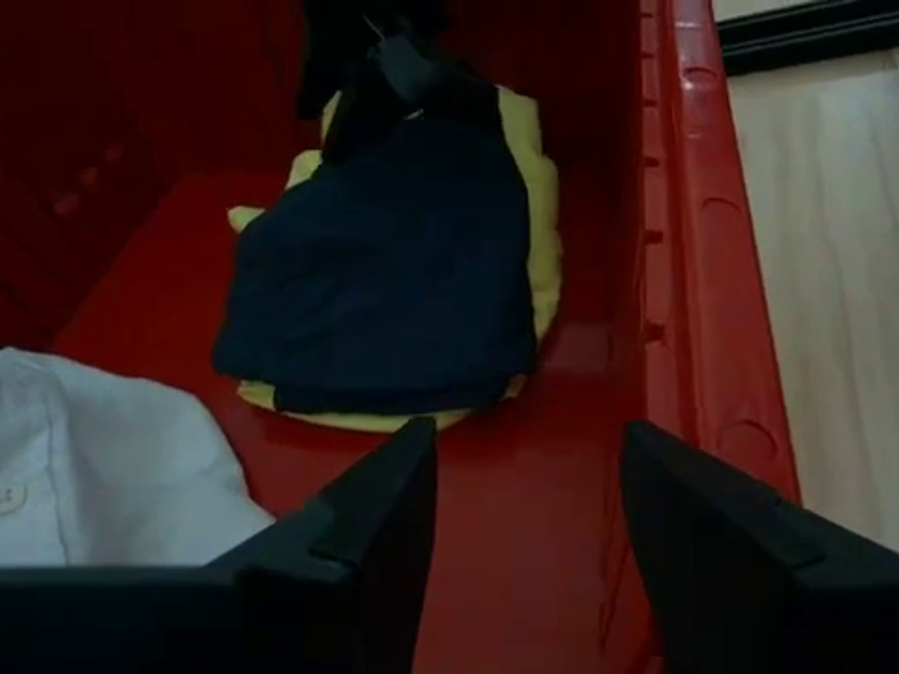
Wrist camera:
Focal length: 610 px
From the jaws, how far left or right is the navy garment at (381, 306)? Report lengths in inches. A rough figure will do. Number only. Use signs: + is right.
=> -2
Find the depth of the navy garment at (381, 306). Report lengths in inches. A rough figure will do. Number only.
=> 10
